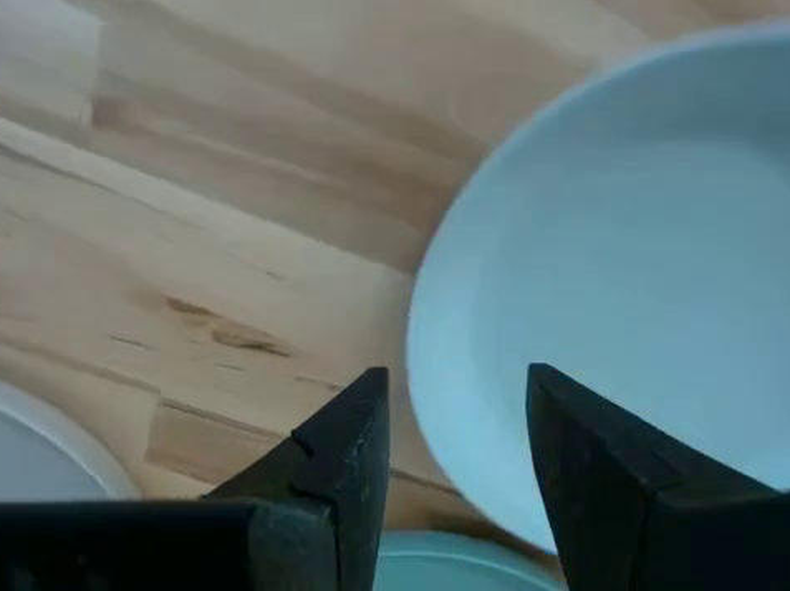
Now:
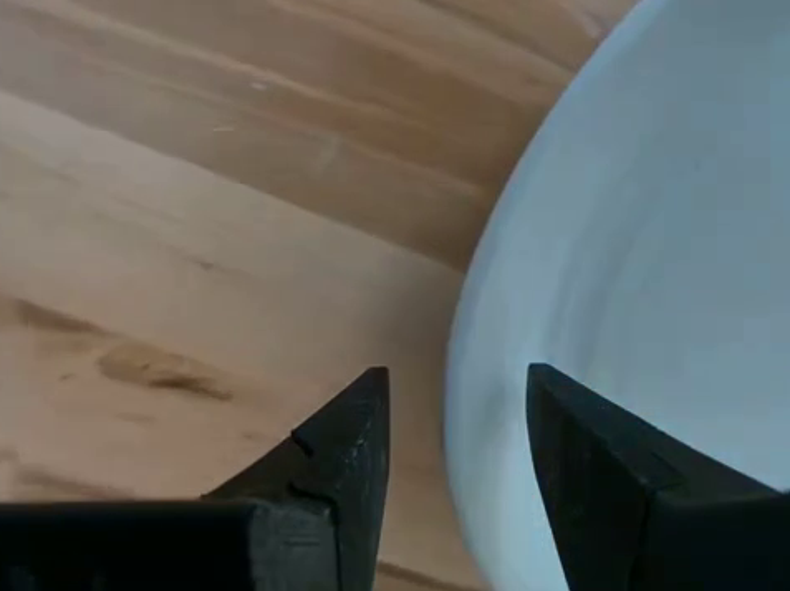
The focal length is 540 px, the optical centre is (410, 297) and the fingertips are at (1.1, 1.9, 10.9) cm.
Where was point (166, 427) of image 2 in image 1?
[251, 373]
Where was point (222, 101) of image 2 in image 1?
[284, 187]
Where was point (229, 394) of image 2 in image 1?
[288, 353]
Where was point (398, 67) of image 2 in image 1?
[377, 168]
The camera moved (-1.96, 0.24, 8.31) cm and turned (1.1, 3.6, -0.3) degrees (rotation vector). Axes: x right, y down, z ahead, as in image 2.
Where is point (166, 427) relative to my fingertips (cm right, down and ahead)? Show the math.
Match in image 1: (251, 373)
Lens distortion: small
With the camera's turn undone = (251, 373) rotated by (-1.1, -3.6, 0.3) degrees = (212, 384)
Shift in x = 212 - 166 = 46 px
Pixels from centre = 212 - 410 = -198 px
Depth = (focal length * move right - pixels from centre * move ahead) / shift = (540 * (-1.96) - (-198) * 8.31) / 46 = (-1058.4 - (-1645.38)) / 46 = 586.98 / 46 = 12.8 cm
Right of the camera = (x - centre x) * depth / focal length = (166 - 410) * 12.8 / 540 = -5.8 cm
Down from the camera = (y - centre y) * depth / focal length = (427 - 297) * 12.8 / 540 = 3.1 cm
Offset = (right, down, depth) - fingertips = (-5.8, 3.1, 12.8) - (1.1, 1.9, 10.9) = (-6.9, 1.2, 1.9) cm
Between the fingers? no
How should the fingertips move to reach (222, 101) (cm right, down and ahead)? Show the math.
Match in image 1: (284, 187)
Lens distortion: small
With the camera's turn undone = (284, 187) rotated by (-1.1, -3.6, 0.3) degrees = (249, 195)
Shift in y = 195 - 101 = 94 px
Pixels from centre = 195 - 297 = -102 px
Depth = (focal length * move down - pixels from centre * move ahead) / shift = (540 * 0.24 - (-102) * 8.31) / 94 = (129.6 - (-847.62)) / 94 = 977.22 / 94 = 10.4 cm
Right of the camera = (x - centre x) * depth / focal length = (222 - 410) * 10.4 / 540 = -3.6 cm
Down from the camera = (y - centre y) * depth / focal length = (101 - 297) * 10.4 / 540 = -3.8 cm
Offset = (right, down, depth) - fingertips = (-3.6, -3.8, 10.4) - (1.1, 1.9, 10.9) = (-4.7, -5.7, -0.5) cm
Between the fingers? no
